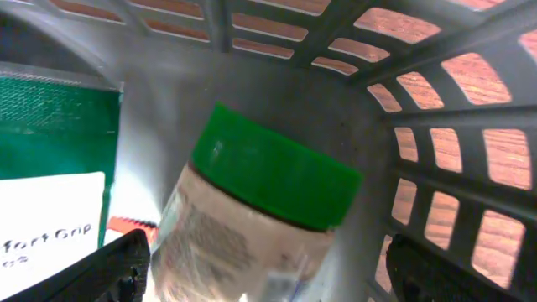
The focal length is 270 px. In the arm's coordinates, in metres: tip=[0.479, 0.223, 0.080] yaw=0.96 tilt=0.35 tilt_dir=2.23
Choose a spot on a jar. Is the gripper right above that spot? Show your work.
Jar: pixel (243, 243)
Where the gripper would land: (267, 247)
Offset right in the image ≈ -0.008 m
Offset up in the image ≈ 0.005 m
Image right, in the arm's axes = (cos(yaw), sin(yaw)) = (cos(0.96), sin(0.96)) = (0.574, 0.819)
Image up, in the arm's axes = (-sin(yaw), cos(yaw)) = (-0.819, 0.574)
Move = offset right · image right + offset up · image up = -0.008 · (0.574, 0.819) + 0.005 · (-0.819, 0.574) = (-0.009, -0.004) m
New position = tip + move = (0.479, 0.223) + (-0.009, -0.004) = (0.470, 0.219) m
Distance to move = √((-0.009)² + (-0.004)²) = 0.010 m
Lined up (within 0.02 m)? 0.010 < 0.02, so yes
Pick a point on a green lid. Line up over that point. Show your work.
Green lid: pixel (273, 168)
Where the gripper would land: (267, 247)
Offset right in the image ≈ 0.002 m
Offset up in the image ≈ 0.029 m
Image right, in the arm's axes = (cos(yaw), sin(yaw)) = (cos(0.96), sin(0.96)) = (0.574, 0.819)
Image up, in the arm's axes = (-sin(yaw), cos(yaw)) = (-0.819, 0.574)
Move = offset right · image right + offset up · image up = 0.002 · (0.574, 0.819) + 0.029 · (-0.819, 0.574) = (-0.023, 0.018) m
New position = tip + move = (0.479, 0.223) + (-0.023, 0.018) = (0.456, 0.241) m
Distance to move = √((-0.023)² + 0.018²) = 0.029 m
Lined up already (within 0.02 m)? 0.029 ≥ 0.02, so no
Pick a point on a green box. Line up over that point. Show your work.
Green box: pixel (54, 133)
Where the gripper would land: (267, 247)
Offset right in the image ≈ -0.090 m
Offset up in the image ≈ 0.037 m
Image right, in the arm's axes = (cos(yaw), sin(yaw)) = (cos(0.96), sin(0.96)) = (0.574, 0.819)
Image up, in the arm's axes = (-sin(yaw), cos(yaw)) = (-0.819, 0.574)
Move = offset right · image right + offset up · image up = -0.090 · (0.574, 0.819) + 0.037 · (-0.819, 0.574) = (-0.082, -0.052) m
New position = tip + move = (0.479, 0.223) + (-0.082, -0.052) = (0.397, 0.171) m
Distance to move = √((-0.082)² + (-0.052)²) = 0.097 m
Lined up already (within 0.02 m)? 0.097 ≥ 0.02, so no
